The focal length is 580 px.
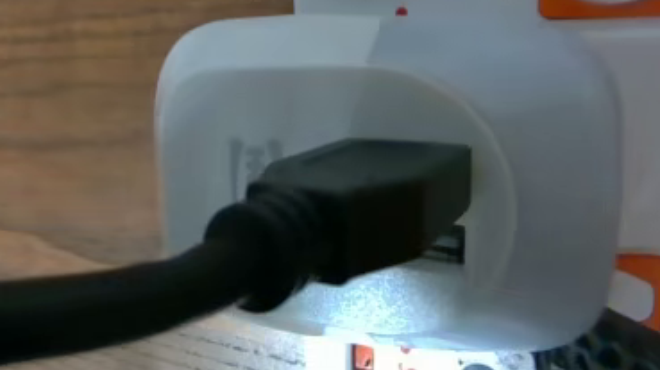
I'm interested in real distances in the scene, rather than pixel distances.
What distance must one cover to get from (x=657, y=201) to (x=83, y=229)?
6.03 inches

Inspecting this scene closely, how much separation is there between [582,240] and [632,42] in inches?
1.49

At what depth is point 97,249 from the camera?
7.09 inches

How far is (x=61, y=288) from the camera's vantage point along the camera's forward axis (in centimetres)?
3.4

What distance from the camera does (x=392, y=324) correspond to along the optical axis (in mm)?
83

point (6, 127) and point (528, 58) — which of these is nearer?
point (528, 58)

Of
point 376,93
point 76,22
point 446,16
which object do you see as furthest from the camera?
point 76,22

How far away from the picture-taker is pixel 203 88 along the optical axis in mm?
85

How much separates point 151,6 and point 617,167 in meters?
0.122

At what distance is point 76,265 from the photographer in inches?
7.29

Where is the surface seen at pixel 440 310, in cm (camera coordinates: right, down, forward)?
(1.4, 1.6, 8.0)

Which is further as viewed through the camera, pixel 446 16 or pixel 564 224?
pixel 446 16

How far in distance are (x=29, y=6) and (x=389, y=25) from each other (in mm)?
140

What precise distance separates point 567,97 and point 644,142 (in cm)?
3.3

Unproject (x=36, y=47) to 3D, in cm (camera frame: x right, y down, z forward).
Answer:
(-9.3, -4.4, 17.0)

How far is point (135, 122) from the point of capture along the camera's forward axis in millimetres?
163

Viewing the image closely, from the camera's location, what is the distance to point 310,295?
86 mm

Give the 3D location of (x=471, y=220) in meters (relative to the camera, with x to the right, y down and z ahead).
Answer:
(0.016, 0.004, 0.074)

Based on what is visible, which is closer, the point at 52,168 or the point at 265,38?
the point at 265,38

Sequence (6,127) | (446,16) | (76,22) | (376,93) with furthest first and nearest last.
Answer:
1. (6,127)
2. (76,22)
3. (446,16)
4. (376,93)

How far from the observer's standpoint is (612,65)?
0.315ft

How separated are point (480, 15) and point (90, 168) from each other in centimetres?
12.6

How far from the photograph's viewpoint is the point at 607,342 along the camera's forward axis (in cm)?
8.5
